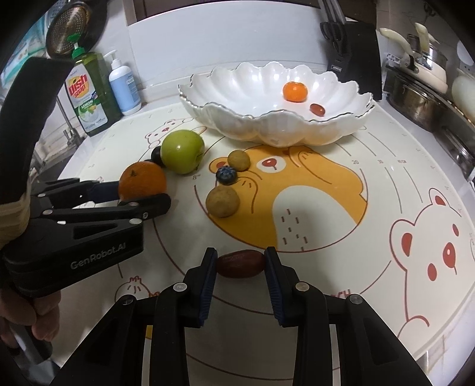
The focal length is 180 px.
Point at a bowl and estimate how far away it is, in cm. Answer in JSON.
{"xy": [241, 102], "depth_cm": 29.7}
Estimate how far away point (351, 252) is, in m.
0.129
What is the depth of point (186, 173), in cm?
18.7
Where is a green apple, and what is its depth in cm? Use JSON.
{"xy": [182, 152], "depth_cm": 16.8}
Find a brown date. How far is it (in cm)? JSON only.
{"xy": [240, 264], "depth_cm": 10.9}
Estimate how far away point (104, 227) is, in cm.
7.4
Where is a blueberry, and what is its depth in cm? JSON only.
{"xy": [226, 175], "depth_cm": 17.4}
